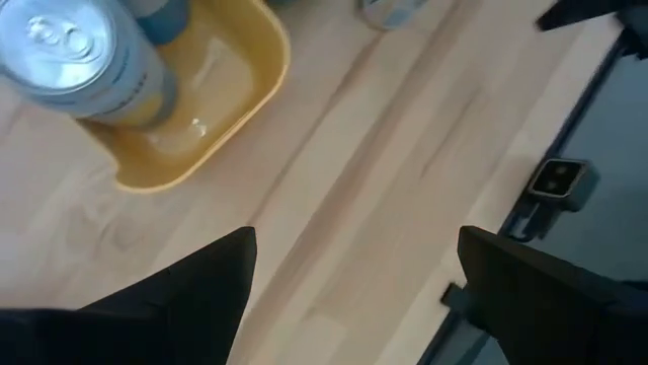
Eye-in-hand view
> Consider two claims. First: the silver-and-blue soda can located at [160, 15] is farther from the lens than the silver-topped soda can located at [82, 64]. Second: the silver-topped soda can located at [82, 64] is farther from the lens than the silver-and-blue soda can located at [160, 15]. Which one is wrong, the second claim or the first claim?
the second claim
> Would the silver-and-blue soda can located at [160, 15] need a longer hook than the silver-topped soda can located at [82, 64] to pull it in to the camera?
yes
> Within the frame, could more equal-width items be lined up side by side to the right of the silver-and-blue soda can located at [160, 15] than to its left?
yes
